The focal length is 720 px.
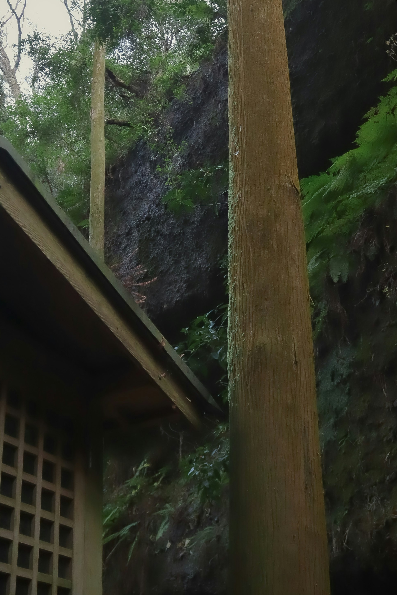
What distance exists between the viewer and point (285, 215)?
4193 mm

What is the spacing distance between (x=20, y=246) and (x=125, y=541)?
197 inches

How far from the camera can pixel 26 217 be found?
434cm

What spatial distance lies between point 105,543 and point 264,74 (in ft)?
19.8

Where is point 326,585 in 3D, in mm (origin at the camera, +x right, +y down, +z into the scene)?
(563, 1243, 3357)

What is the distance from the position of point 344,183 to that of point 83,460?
11.2 feet

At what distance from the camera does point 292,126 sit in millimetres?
4564

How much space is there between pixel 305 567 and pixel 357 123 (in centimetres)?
596

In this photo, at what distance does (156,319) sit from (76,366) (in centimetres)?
463

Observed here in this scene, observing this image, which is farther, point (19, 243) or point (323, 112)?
point (323, 112)

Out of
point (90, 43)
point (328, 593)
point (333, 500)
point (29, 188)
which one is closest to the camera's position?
point (328, 593)

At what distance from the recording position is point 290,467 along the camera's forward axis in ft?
11.5

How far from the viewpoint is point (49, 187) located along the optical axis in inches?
558

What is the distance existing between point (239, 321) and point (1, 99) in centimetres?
1657

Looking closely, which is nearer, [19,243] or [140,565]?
[19,243]

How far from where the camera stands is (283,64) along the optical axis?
15.6 feet

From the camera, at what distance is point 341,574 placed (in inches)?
213

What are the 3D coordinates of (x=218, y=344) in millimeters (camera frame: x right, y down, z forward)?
(226, 524, 8489)

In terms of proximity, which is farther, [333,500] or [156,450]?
[156,450]

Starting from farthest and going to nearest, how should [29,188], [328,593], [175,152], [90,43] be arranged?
[90,43]
[175,152]
[29,188]
[328,593]

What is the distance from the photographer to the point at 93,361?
566 cm

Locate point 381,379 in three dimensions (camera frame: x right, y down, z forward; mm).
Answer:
(1415, 617, 5708)

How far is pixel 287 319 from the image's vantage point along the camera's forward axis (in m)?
3.89
